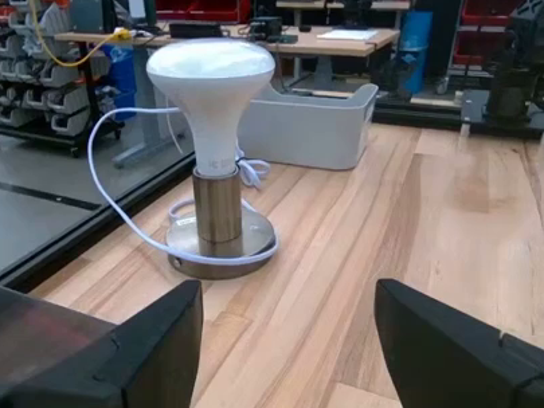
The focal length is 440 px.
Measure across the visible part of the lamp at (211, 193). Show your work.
Actual size ~ 18.6 cm
Opposite edges: (210, 39), (212, 278)
Size in pixels = sqrt((212 - 210)**2 + (278 - 39)**2) = 239 px
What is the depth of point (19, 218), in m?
2.294
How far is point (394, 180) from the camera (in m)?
0.526
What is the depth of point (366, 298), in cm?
33.9
